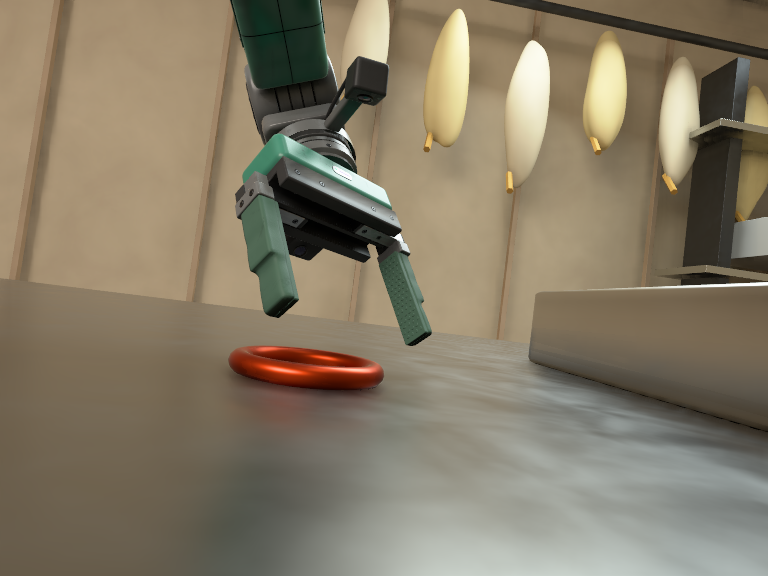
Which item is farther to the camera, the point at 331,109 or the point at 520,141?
the point at 520,141

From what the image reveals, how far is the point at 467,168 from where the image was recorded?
7.529 feet

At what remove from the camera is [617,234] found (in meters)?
2.38

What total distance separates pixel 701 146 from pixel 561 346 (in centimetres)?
217.2

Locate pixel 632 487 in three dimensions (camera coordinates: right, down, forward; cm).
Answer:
(7.5, 6.0, 14.5)

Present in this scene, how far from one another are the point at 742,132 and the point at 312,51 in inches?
89.50

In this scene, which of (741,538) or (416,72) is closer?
(741,538)

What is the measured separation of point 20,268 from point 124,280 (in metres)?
0.40

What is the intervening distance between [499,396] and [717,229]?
222.2 centimetres

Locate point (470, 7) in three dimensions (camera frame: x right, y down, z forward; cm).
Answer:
(41.8, -135.6, 231.8)

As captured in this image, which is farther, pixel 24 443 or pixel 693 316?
pixel 693 316

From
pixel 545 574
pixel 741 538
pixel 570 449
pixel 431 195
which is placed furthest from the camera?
pixel 431 195

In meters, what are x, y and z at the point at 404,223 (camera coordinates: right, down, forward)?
(0.096, -0.303, 2.249)

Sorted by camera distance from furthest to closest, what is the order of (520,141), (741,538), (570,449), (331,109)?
(520,141), (331,109), (570,449), (741,538)

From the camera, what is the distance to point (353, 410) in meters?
0.20

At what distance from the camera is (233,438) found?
0.469 ft

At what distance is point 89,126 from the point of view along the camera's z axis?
2.08 meters

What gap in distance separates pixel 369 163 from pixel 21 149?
1.49 m

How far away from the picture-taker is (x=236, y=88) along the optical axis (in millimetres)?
2166

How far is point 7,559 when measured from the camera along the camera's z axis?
0.234 feet

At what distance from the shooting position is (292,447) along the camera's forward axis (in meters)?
0.14

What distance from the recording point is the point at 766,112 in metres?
2.17

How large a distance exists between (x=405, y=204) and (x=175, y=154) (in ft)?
3.45
